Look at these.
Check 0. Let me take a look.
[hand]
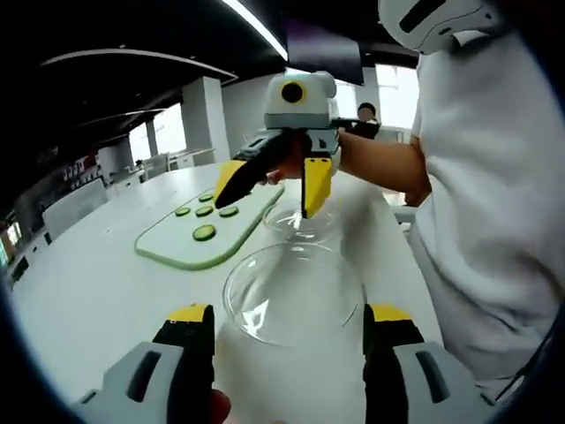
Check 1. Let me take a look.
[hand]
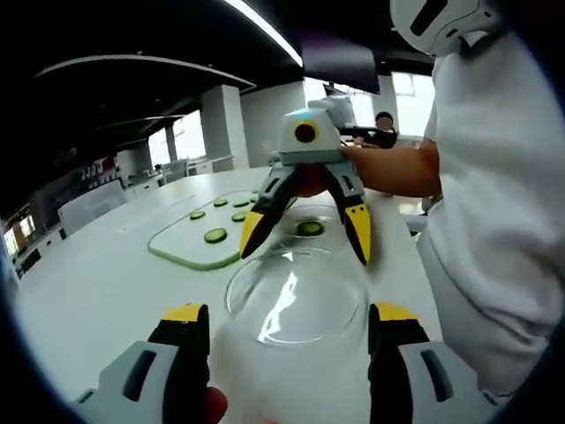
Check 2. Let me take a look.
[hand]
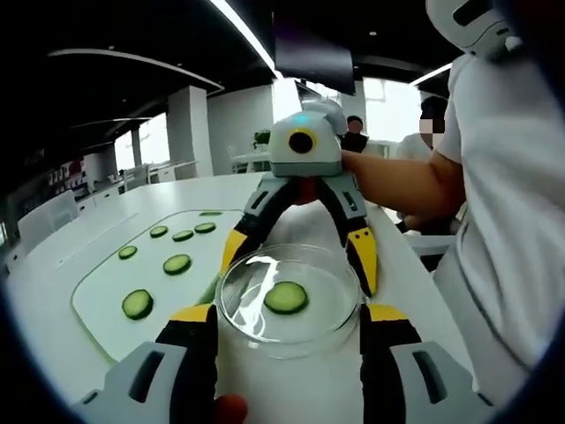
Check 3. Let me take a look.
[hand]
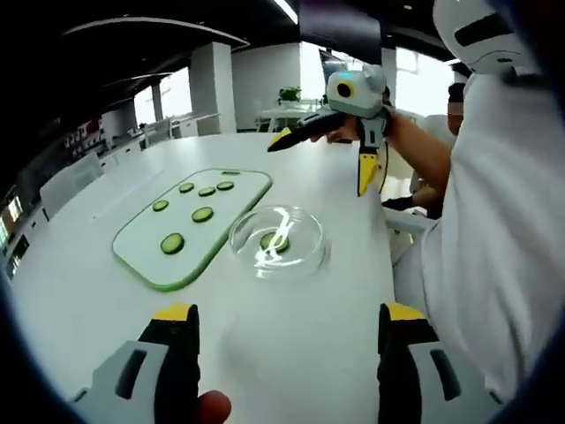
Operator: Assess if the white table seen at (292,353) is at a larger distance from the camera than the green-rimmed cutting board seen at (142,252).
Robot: no
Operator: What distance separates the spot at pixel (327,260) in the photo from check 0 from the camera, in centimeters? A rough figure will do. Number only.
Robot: 18
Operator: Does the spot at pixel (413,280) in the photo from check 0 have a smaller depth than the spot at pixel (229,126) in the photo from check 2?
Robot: yes
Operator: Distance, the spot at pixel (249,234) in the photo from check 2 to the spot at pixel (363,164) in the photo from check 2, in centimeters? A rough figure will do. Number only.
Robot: 19
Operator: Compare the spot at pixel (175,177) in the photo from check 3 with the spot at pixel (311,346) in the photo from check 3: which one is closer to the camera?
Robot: spot at pixel (311,346) in the photo from check 3
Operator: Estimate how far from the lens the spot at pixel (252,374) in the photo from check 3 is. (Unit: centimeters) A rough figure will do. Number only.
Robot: 10
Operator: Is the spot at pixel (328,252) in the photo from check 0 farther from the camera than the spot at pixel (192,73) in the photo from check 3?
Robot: no
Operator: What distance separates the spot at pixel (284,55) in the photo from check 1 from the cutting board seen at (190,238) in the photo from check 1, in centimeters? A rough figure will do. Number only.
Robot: 449
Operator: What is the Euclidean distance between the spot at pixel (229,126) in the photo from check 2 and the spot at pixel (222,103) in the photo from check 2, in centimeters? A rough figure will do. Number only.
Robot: 75
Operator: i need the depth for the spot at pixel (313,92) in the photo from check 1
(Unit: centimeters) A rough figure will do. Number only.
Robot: 391
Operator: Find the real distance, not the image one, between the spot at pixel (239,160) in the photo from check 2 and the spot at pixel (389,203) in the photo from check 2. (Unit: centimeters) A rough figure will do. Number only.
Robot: 222
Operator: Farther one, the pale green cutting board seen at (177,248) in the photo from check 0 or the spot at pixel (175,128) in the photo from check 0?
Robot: spot at pixel (175,128) in the photo from check 0
